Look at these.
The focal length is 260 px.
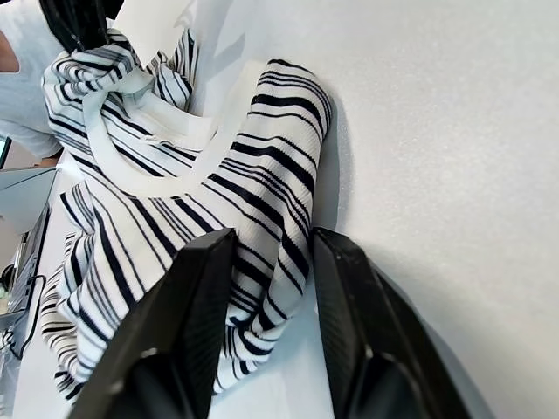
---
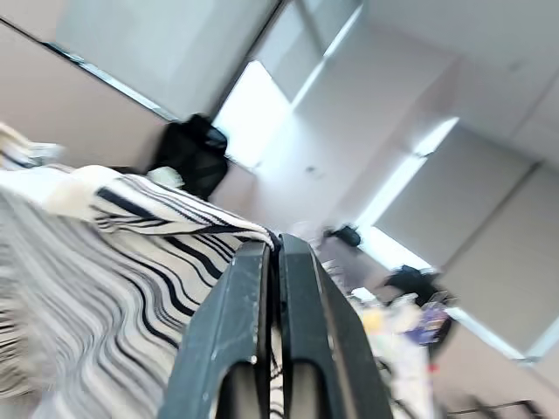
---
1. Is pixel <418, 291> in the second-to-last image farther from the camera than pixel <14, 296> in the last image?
no
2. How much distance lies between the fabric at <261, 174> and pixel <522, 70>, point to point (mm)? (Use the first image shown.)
85
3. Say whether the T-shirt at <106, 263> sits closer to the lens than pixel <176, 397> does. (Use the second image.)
no
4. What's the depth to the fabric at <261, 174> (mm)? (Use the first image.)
105
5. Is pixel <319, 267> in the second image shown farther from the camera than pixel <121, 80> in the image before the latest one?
no
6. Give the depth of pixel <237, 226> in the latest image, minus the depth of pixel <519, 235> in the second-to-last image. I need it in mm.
30
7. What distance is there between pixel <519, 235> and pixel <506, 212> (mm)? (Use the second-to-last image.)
6
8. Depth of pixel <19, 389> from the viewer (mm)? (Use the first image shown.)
351
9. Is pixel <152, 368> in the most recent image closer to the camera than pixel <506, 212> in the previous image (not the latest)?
no
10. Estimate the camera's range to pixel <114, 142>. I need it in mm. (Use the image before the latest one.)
177
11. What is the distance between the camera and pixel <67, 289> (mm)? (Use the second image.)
150
